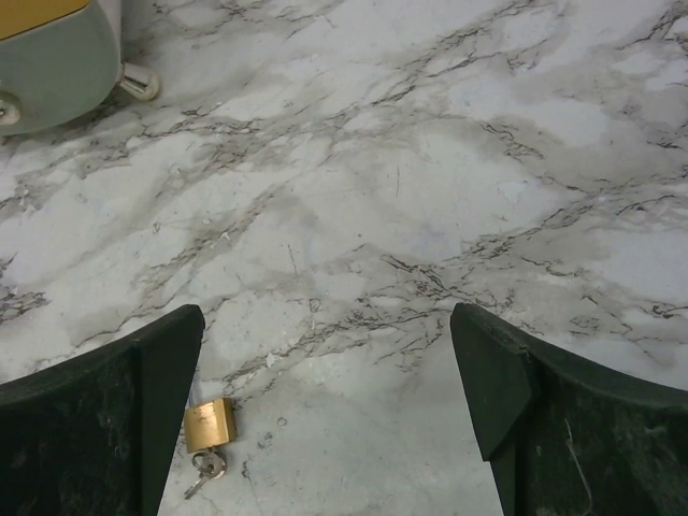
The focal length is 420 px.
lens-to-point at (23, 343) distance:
313 millimetres
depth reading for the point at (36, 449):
68 millimetres
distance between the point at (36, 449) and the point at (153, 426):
44 millimetres
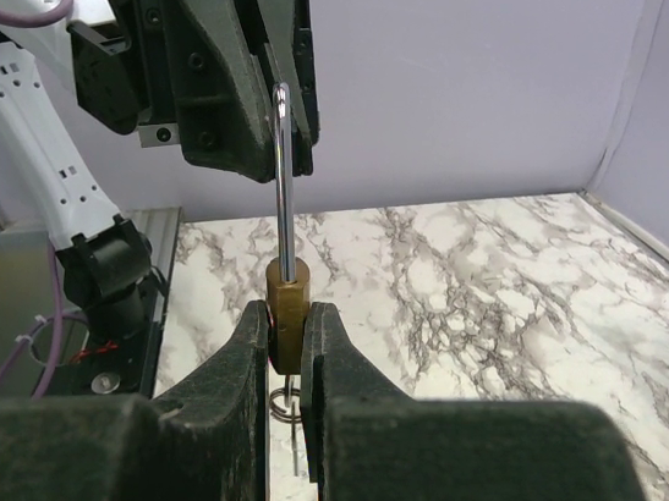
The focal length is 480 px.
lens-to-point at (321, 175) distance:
820 millimetres
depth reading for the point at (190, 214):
827 millimetres
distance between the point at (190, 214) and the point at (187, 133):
665 millimetres
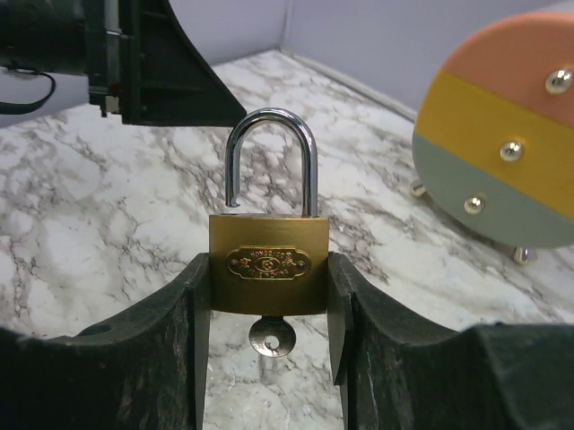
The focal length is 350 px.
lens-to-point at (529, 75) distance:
324 millimetres
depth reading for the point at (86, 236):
400 millimetres
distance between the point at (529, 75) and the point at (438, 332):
357 millimetres
